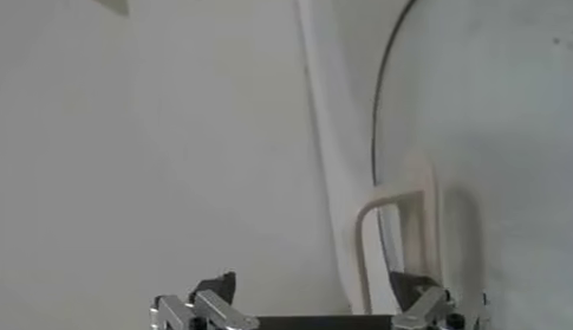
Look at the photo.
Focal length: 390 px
**Can you tell how far the surface at (236, 299) is from the camera (mm)?**
612

**camera to the surface at (501, 111) distance pls
In mm, please.**
175

**What's the z-distance of the surface at (513, 76) from the camera (mm)?**
164

